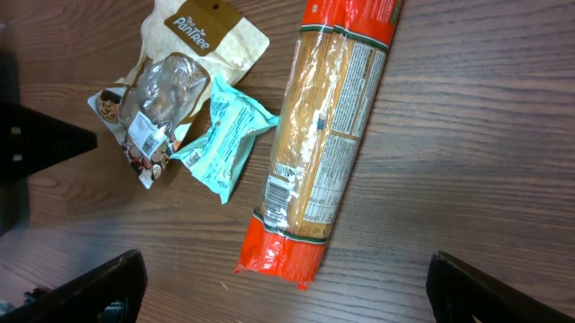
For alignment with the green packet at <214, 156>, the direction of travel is left.
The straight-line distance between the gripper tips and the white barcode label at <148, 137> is 31.3 cm.
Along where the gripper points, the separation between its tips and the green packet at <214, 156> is 21.4 cm.
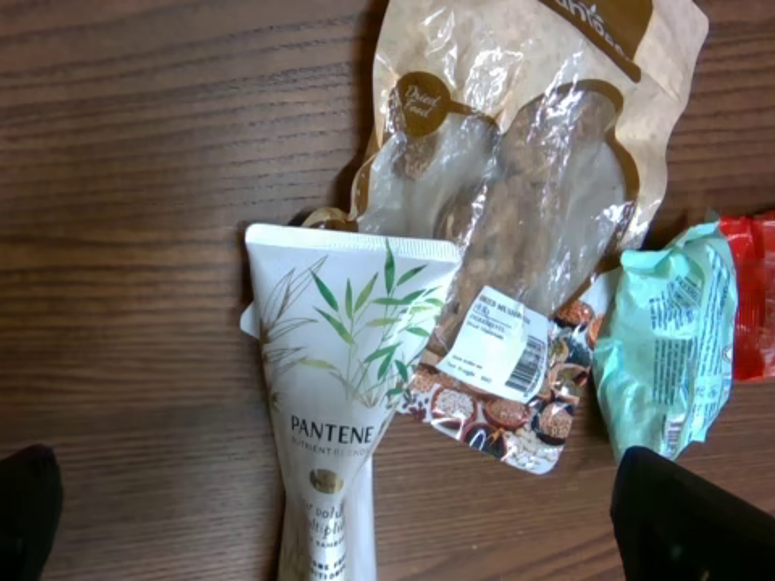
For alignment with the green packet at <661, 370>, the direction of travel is right.
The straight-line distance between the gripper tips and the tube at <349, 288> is 10.8 cm.
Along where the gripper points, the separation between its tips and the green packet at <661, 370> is 12.8 cm.
